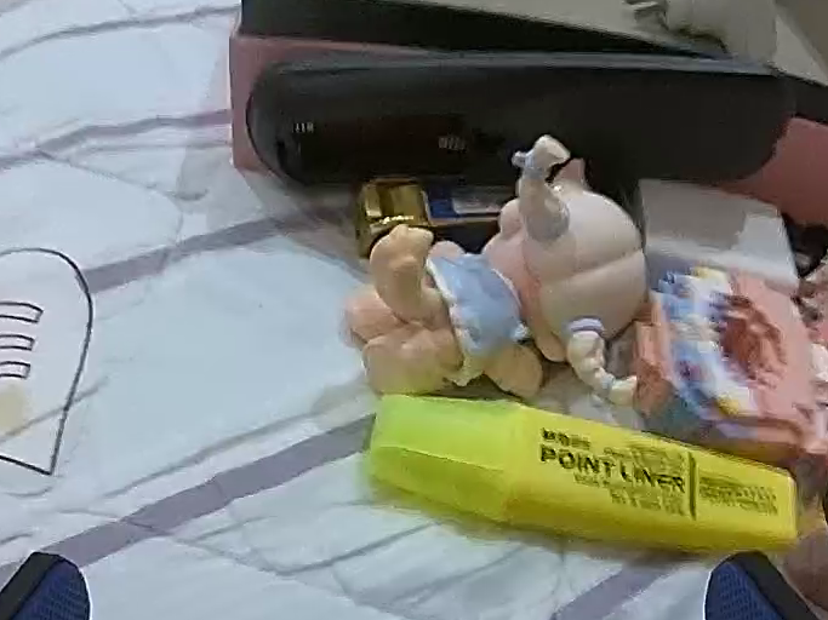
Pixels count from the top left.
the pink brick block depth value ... 16.4 cm
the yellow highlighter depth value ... 15.1 cm
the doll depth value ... 17.2 cm
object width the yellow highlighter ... 2.6 cm
